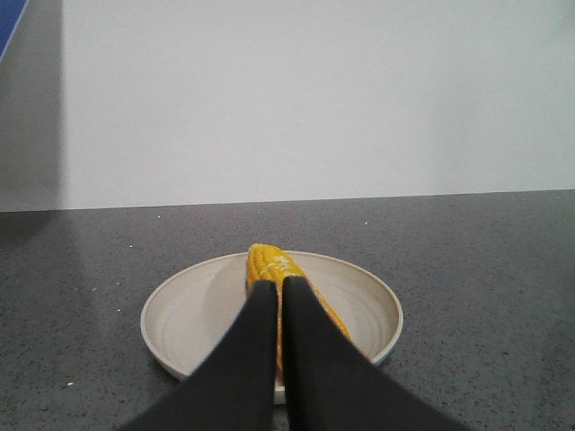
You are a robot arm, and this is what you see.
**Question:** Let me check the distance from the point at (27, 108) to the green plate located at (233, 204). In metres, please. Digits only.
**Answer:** not in this picture

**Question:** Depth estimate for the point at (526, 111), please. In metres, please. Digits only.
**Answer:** 0.706

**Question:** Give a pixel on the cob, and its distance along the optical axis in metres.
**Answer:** (270, 260), 0.367 meters

